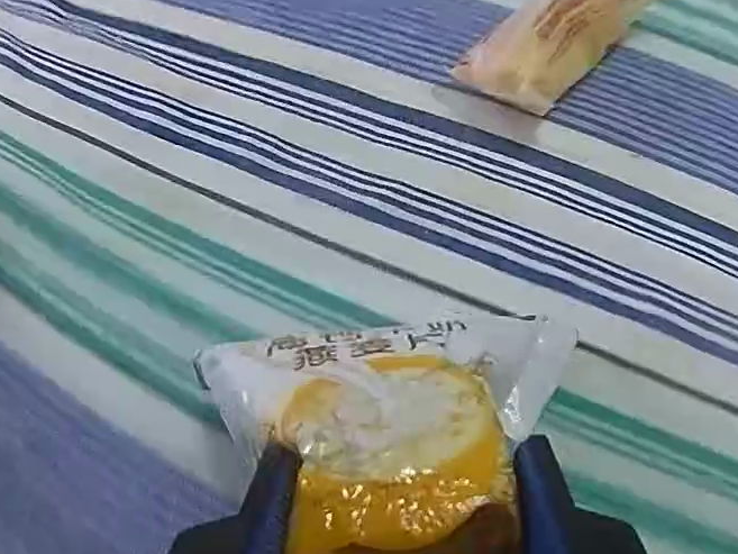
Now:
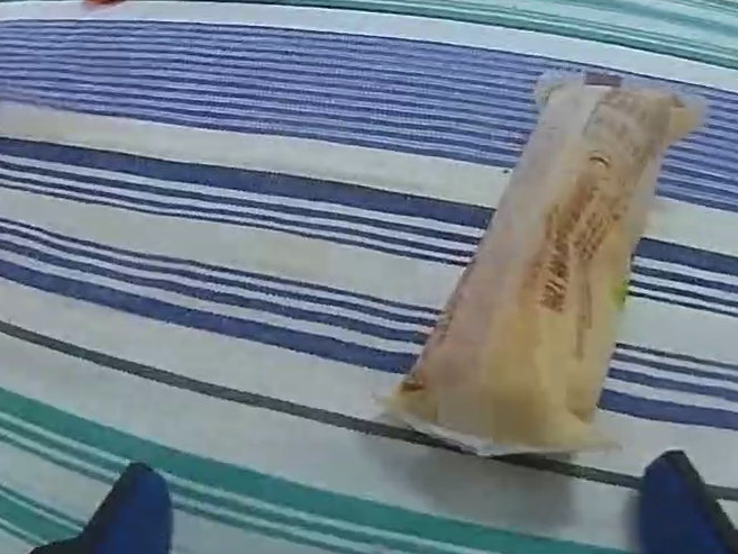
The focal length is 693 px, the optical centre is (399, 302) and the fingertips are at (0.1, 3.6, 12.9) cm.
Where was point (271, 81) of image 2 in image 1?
[466, 46]
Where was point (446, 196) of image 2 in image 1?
[602, 170]
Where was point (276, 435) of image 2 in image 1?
[456, 317]
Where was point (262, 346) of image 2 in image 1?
[454, 255]
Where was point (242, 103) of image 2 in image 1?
[442, 61]
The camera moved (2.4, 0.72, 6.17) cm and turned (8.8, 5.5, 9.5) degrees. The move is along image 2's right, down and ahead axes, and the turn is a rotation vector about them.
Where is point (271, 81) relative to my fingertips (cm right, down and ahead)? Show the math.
Match in image 1: (466, 46)
Lens distortion: small
With the camera's turn undone = (466, 46) rotated by (-8.8, -5.5, -9.5) degrees = (365, 160)
Disparity in x = 365 - 271 = 94 px
Pixels from centre = 365 - 399 = -34 px
Depth = (focal length × move right - pixels from centre × move ahead) / disparity = (693 × 2.4 - (-34) × 6.17) / 94 = (1663.2 - (-209.78)) / 94 = 1872.98 / 94 = 19.9 cm
Right of the camera ≈ -3.9 cm
Down from the camera ≈ -6.7 cm
From the fingertips = (right, down, depth) - fingertips = (-3.9, -6.7, 19.9) - (0.1, 3.6, 12.9) = (-4.0, -10.3, 7.0) cm
Would the fingertips close on that exact spot? no
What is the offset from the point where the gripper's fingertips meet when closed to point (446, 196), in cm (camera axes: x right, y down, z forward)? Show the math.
Match in image 1: (602, 170)
Lens distortion: too large to triangulate
Estimated depth ≈ 16.0 cm
Right of the camera = (x - centre x) × depth / focal length = (446 - 399) × 16.0 / 693 = 1.1 cm
Down from the camera = (y - centre y) × depth / focal length = (196 - 302) × 16.0 / 693 = -2.4 cm
From the fingertips = (right, down, depth) - fingertips = (1.1, -2.4, 16.0) - (0.1, 3.6, 12.9) = (1.0, -6.0, 3.1) cm
Would the fingertips close on that exact spot? no
